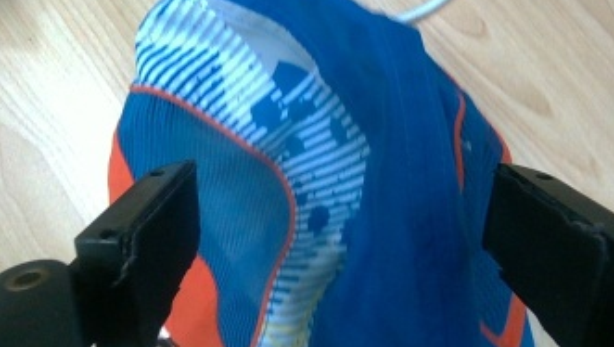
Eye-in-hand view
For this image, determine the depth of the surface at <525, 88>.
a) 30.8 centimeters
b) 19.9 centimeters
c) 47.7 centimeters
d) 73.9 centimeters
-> b) 19.9 centimeters
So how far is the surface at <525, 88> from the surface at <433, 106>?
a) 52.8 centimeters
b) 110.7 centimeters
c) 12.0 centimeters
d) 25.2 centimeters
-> c) 12.0 centimeters
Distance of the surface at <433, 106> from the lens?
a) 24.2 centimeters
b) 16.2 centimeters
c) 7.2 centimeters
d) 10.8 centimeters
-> d) 10.8 centimeters
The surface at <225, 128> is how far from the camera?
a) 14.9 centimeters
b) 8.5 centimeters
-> a) 14.9 centimeters
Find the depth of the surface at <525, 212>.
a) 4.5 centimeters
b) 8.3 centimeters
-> b) 8.3 centimeters
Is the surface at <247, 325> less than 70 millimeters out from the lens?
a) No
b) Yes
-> a) No
